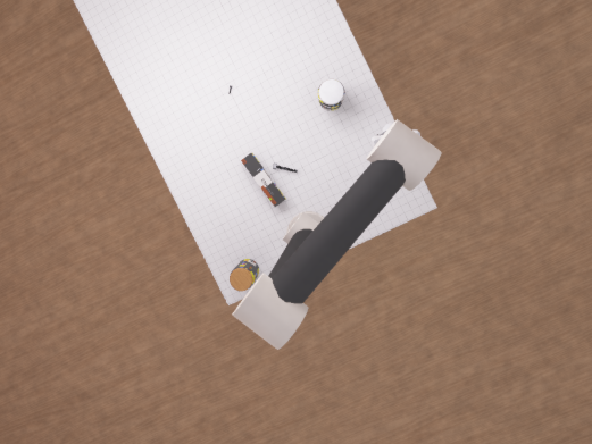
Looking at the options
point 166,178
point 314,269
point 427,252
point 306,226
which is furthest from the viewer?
point 427,252

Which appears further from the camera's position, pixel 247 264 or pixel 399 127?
pixel 247 264

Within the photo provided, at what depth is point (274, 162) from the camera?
1.503m

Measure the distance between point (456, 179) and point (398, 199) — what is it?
0.882 m

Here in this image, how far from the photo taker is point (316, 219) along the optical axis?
1.494 metres

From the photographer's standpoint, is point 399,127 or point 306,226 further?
point 306,226

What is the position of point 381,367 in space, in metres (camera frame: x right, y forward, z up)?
(0.426, 2.401, -0.728)

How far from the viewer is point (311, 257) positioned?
96.6cm

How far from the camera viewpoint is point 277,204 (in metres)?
1.493

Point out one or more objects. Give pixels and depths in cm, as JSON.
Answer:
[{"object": "jar", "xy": [244, 275], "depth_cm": 142.6}, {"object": "box", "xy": [263, 179], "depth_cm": 148.5}]

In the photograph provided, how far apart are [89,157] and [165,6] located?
3.796ft

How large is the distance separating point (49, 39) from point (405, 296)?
220.7cm

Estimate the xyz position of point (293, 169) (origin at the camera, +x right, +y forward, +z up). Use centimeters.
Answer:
(-0.7, 149.9, 16.8)

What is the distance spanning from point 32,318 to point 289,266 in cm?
211.5

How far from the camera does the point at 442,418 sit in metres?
2.414

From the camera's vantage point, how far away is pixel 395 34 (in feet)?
7.184

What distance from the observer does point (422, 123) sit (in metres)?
2.234

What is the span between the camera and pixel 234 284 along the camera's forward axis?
56.38 inches
